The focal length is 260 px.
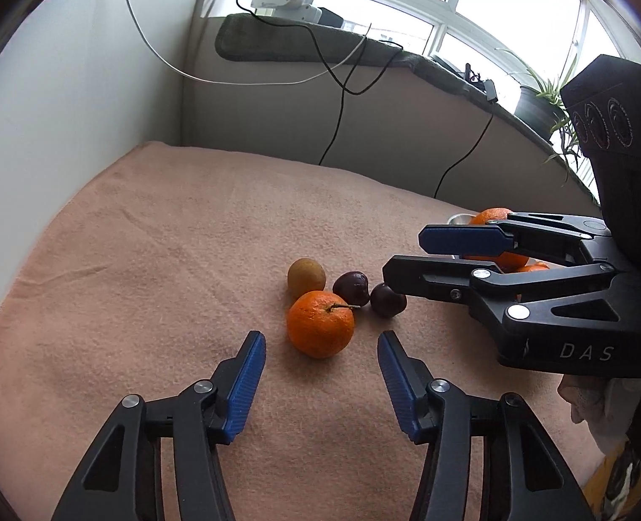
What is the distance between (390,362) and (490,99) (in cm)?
50.6

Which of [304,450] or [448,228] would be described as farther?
[448,228]

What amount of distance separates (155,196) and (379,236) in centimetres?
21.1

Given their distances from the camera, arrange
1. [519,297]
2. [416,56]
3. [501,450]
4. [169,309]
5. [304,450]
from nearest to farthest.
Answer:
[501,450] < [519,297] < [304,450] < [169,309] < [416,56]

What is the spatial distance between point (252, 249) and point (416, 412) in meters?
0.15

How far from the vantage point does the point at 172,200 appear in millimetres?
198

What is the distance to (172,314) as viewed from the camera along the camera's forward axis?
0.425 feet

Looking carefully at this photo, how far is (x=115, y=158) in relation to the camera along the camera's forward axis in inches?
8.36

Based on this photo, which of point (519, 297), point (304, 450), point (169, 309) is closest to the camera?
point (519, 297)

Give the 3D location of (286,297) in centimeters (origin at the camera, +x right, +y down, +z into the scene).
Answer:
(-2.2, 2.3, 16.2)

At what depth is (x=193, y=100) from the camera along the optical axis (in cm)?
34.3

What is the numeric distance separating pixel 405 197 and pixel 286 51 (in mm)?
290

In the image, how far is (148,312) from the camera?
12.5 centimetres

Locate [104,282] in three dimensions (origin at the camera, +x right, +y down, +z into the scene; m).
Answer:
(-0.143, 0.013, 0.126)

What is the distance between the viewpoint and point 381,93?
1.142 ft

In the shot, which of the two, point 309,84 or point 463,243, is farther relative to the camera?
point 309,84

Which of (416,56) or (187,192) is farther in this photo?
(416,56)

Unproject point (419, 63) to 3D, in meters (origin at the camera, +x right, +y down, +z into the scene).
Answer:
(0.160, -0.324, 0.308)

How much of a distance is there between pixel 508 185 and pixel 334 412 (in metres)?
0.61

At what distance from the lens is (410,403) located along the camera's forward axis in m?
0.07

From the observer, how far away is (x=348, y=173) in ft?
1.02

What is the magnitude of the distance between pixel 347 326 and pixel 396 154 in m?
0.39

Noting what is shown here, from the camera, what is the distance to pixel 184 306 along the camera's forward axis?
0.444 feet
